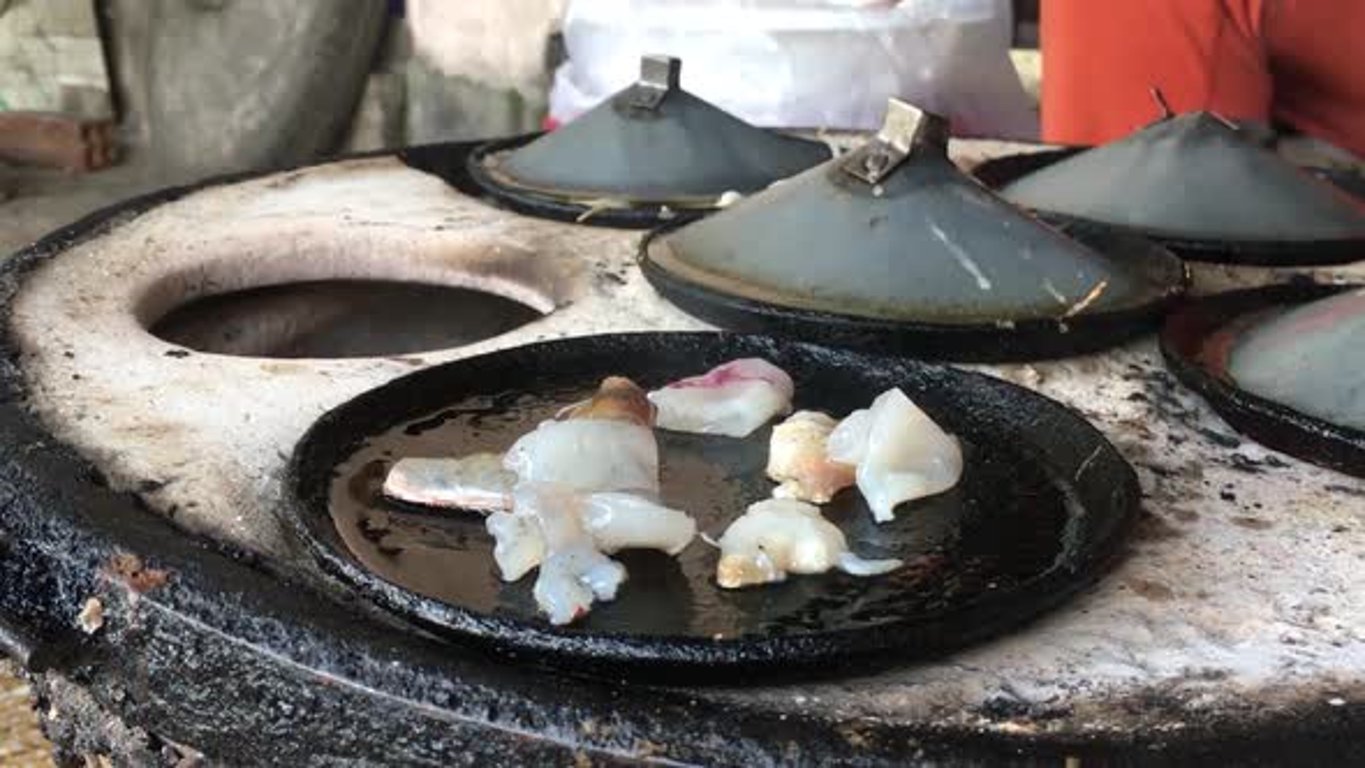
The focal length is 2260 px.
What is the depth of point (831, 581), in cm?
45.1
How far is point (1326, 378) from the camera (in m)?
0.528
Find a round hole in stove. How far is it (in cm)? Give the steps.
Position in the image: (338, 320)
Opposite edges: (149, 325), (537, 311)
Size in the image = √((537 - 149)² + (325 - 311)²) = 388 px
Physical size ≈ 12.3 cm
Distance from the camera = focal length · physical size / size in the image = 2260 · 12.3 / 388 = 71.6 cm
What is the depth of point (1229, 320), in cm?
60.9
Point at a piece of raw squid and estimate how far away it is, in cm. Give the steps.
Position in the image: (579, 542)
Opposite edges: (493, 556), (695, 526)
Size in the image = √((695 - 493)² + (556 - 526)²) = 204 px
Physical size ≈ 4.1 cm
Distance from the camera = focal length · physical size / size in the image = 2260 · 4.1 / 204 = 45.4 cm
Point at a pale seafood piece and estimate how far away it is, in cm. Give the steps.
Position in the image: (598, 523)
Opposite edges: (493, 540), (695, 521)
Size in the image = √((695 - 493)² + (540 - 521)²) = 203 px
Physical size ≈ 4.1 cm
Distance from the camera = focal length · physical size / size in the image = 2260 · 4.1 / 203 = 45.6 cm
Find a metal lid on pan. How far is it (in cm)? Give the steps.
Position in the image: (905, 244)
Opposite edges: (655, 239), (1183, 271)
Size in the image = √((1183 - 655)² + (271 - 239)²) = 529 px
Physical size ≈ 14.0 cm
Distance from the camera = focal length · physical size / size in the image = 2260 · 14.0 / 529 = 59.8 cm
